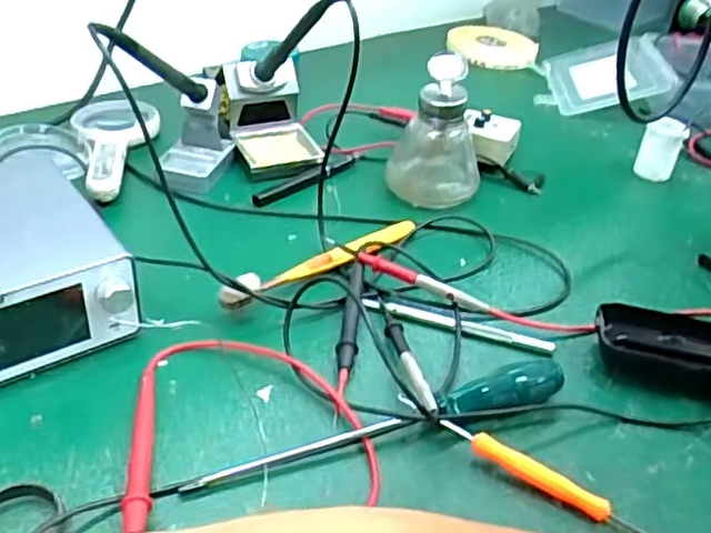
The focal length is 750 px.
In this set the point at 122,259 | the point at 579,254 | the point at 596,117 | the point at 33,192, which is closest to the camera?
the point at 122,259

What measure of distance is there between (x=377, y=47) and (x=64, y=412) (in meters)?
0.667

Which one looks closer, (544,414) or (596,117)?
(544,414)

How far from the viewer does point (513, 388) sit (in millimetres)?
444

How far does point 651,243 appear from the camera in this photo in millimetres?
632

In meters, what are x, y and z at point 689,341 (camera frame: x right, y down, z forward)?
(0.226, 0.051, 0.506)

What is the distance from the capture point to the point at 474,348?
502mm

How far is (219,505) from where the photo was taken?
0.383m

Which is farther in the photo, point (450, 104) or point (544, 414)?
point (450, 104)

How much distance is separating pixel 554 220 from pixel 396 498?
0.331m

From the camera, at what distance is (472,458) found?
426 millimetres

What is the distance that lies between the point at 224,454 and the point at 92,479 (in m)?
0.070

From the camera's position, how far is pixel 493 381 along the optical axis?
17.63 inches

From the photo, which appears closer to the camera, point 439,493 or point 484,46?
point 439,493

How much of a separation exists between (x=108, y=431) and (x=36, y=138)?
352 millimetres

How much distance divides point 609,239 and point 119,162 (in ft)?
1.369

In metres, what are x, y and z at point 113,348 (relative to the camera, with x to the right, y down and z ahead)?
(-0.156, 0.053, 0.482)

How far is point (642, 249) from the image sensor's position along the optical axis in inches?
24.55

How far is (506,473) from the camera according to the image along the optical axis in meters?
0.415

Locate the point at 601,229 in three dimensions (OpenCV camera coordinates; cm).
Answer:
(21.3, -3.2, 64.8)

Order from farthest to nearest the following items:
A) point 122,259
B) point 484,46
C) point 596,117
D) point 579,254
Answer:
point 484,46 > point 596,117 > point 579,254 > point 122,259

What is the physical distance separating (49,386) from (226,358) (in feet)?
0.348

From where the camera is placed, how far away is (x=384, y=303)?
0.528 meters
